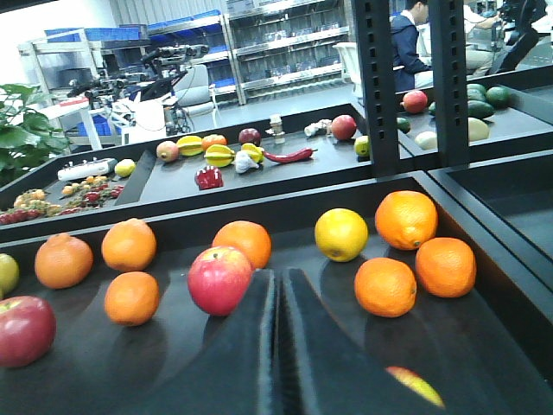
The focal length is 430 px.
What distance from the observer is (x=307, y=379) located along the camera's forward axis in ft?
0.223

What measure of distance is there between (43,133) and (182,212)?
186.6 cm

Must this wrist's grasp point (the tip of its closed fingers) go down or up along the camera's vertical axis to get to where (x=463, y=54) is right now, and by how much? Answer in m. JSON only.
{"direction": "up", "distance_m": 0.269}

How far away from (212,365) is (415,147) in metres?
0.923

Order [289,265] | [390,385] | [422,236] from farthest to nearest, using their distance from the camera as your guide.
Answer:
1. [289,265]
2. [422,236]
3. [390,385]

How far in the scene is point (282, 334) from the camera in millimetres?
103

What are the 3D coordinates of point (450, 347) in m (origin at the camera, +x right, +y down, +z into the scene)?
(0.194, 0.168, 0.477)

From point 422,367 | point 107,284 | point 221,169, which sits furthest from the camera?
point 221,169

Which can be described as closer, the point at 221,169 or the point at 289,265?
the point at 289,265

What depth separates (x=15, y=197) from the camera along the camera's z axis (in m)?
1.356

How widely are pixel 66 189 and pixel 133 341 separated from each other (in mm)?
913

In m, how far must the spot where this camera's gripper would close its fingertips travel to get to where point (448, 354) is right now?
0.420

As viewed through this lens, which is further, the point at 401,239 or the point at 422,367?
the point at 401,239

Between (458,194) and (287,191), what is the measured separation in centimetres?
35.4

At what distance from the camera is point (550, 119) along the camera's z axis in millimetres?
1128

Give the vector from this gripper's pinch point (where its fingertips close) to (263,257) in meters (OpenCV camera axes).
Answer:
(-0.020, 0.069, 0.559)

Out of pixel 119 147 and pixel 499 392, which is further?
pixel 119 147

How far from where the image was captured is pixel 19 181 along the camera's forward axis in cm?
139.6

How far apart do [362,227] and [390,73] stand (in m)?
0.300

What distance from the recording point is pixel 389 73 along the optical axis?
30.38 inches

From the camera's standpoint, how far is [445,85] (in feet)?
2.482

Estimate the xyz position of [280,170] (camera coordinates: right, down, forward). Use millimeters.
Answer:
(14, -68, 1191)

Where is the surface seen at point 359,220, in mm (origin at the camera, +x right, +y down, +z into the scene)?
(131, 39, 669)

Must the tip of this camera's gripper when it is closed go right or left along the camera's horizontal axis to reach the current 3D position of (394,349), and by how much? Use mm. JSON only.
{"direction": "right", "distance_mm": 135}

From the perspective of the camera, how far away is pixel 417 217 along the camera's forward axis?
0.644 m

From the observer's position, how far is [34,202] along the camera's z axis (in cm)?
126.5

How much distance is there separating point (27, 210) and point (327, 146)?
892mm
